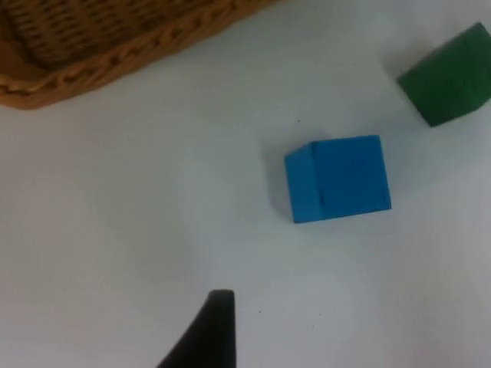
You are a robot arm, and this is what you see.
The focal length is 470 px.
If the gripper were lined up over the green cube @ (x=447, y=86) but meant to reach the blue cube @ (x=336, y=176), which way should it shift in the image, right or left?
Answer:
left
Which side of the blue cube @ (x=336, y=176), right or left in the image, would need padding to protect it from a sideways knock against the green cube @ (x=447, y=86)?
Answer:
right
